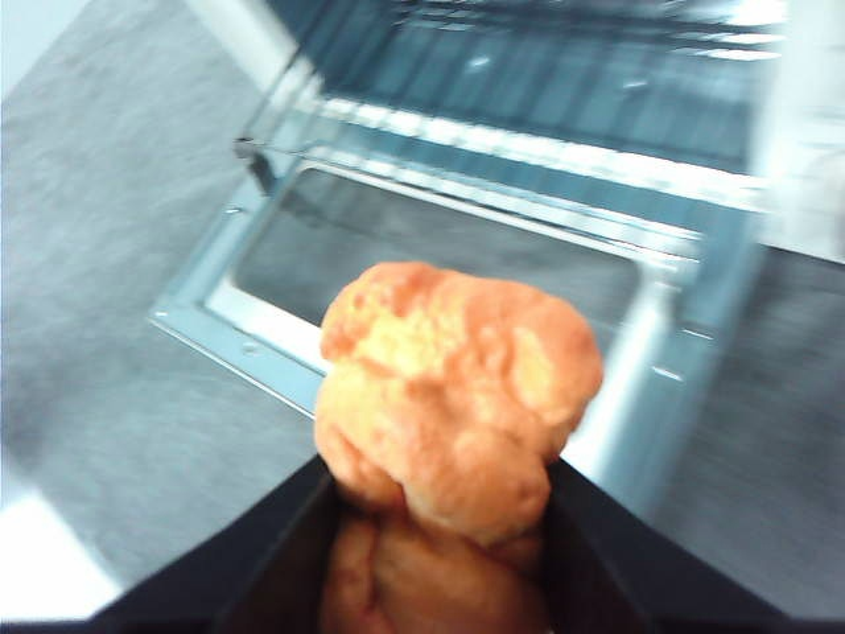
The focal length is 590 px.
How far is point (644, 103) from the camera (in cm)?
31.7
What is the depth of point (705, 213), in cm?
26.6
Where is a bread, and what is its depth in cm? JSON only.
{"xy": [458, 386], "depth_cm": 9.8}
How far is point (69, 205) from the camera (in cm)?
52.0
